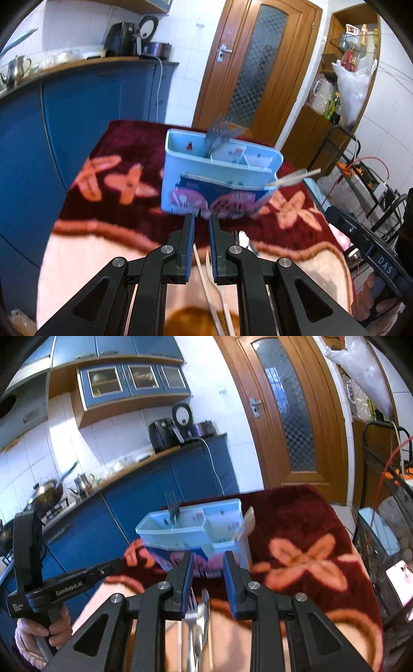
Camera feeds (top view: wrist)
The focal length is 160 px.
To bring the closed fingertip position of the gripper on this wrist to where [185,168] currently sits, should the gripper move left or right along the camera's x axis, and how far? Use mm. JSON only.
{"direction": "left", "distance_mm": 21}

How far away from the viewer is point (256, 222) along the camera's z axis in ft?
0.888

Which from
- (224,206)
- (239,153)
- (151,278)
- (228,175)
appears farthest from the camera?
(239,153)

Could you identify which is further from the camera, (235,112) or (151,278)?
(235,112)

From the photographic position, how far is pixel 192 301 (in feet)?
0.495

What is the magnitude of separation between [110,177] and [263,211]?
318 mm

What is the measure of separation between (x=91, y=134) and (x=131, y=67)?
0.427m

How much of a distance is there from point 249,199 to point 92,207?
24.5 centimetres

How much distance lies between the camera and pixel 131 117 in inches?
35.69

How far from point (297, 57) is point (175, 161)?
153.6 cm

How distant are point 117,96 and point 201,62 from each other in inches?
34.93

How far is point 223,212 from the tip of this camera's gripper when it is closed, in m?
0.119

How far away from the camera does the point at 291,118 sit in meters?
1.281

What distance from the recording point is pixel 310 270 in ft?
0.672

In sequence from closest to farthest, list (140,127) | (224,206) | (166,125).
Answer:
(224,206)
(140,127)
(166,125)

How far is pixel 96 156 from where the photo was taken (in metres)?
0.293

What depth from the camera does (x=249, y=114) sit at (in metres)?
1.379

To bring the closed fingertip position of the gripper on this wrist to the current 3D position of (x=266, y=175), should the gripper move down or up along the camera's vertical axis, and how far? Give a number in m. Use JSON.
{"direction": "up", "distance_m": 0.037}

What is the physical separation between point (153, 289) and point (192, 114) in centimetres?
159.0

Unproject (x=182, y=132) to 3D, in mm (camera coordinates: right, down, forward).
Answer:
(-29, -63, 223)

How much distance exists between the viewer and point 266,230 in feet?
0.853

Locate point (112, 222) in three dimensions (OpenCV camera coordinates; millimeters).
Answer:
(-134, 68, 203)

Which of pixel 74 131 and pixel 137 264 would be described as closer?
pixel 137 264

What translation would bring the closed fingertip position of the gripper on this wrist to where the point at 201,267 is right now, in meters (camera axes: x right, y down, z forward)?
(-0.002, 0.087, 0.059)

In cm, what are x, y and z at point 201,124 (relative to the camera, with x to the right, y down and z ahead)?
(-1.5, -51.9, 150.9)

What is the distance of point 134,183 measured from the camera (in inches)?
10.88

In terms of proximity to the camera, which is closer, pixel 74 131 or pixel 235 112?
pixel 74 131
